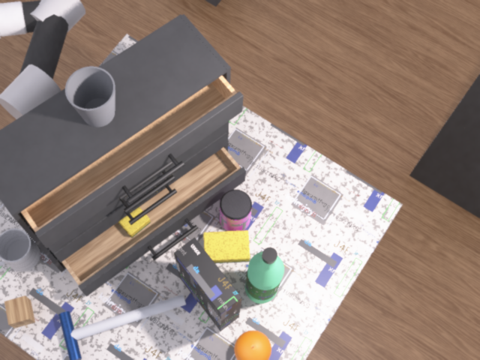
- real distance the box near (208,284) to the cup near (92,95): 0.44 metres
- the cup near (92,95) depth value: 1.34 metres
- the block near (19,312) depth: 1.58 metres
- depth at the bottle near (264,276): 1.46 metres
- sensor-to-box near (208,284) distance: 1.44 metres
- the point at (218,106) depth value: 1.37 metres
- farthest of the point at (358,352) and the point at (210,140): the point at (358,352)
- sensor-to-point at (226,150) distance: 1.76 metres
